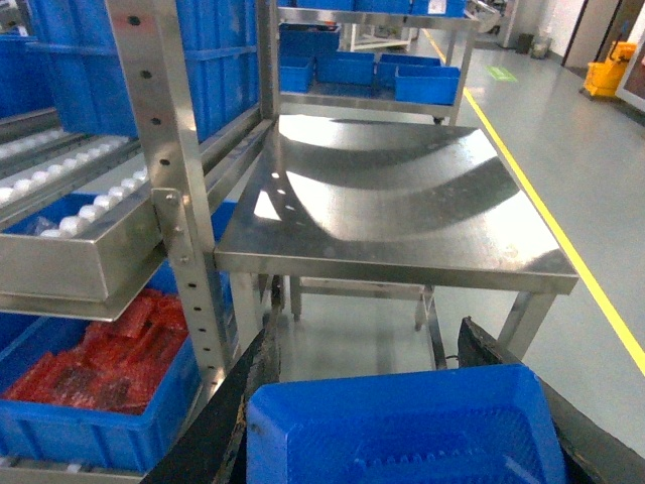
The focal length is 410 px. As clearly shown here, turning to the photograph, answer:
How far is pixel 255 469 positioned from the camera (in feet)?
0.222

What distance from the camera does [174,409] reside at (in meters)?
0.782

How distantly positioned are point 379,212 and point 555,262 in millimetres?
288

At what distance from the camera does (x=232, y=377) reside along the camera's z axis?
7.5 cm

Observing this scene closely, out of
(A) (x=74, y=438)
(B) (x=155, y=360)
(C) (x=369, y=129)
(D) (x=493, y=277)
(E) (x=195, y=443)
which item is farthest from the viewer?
(C) (x=369, y=129)

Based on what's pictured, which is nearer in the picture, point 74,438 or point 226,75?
point 74,438

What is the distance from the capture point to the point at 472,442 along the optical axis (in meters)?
0.063

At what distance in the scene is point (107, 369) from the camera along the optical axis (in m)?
0.856

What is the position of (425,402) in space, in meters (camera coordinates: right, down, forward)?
(0.014, 0.022, 0.060)

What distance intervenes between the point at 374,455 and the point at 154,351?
3.219ft

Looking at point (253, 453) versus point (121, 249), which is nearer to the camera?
point (253, 453)

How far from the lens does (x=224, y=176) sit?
683mm

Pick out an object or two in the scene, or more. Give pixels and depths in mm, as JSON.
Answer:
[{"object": "blue bin", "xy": [398, 429], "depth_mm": 58}]

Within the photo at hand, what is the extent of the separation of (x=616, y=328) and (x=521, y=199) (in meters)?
1.204

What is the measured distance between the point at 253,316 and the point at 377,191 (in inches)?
12.94

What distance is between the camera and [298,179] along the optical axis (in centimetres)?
81.1

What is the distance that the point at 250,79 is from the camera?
1.062 meters

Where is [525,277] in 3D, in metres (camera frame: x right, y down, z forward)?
(0.284, 0.037, 0.597)
